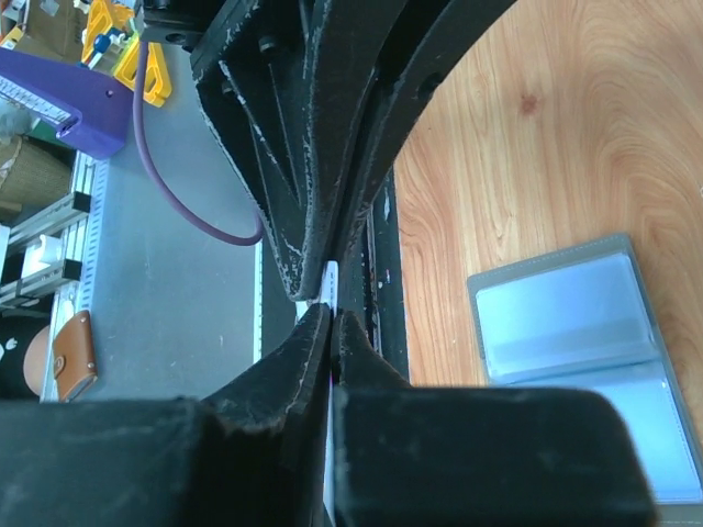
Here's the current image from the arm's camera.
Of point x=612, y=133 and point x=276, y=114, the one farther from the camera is point x=612, y=133.
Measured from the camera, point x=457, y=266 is 344 millimeters away.
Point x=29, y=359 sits 773 millimeters from the camera.
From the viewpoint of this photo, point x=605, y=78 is 310 millimeters away.
